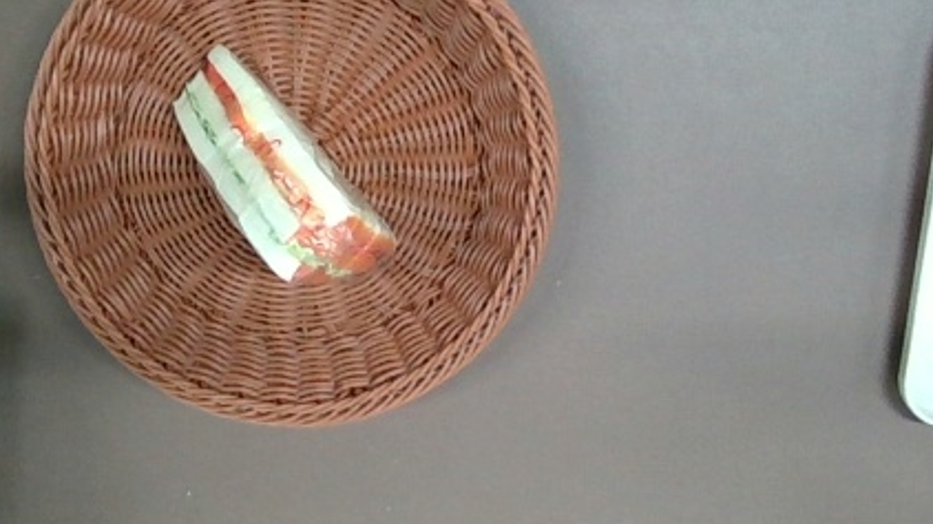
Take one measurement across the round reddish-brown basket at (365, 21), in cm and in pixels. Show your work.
Actual size ≈ 29.0 cm
Opposite edges: (27, 159), (556, 159)
Size in the image = 556 - 27 = 529 px
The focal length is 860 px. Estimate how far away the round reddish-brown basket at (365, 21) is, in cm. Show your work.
Distance from the camera = focal length · actual size / size in the image = 860 · 29.0 / 529 = 47.1 cm
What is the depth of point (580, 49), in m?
0.508
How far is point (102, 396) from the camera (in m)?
0.562
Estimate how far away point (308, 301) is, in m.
0.529
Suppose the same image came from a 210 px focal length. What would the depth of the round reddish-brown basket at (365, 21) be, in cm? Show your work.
Distance from the camera = focal length · actual size / size in the image = 210 · 29.0 / 529 = 11.5 cm
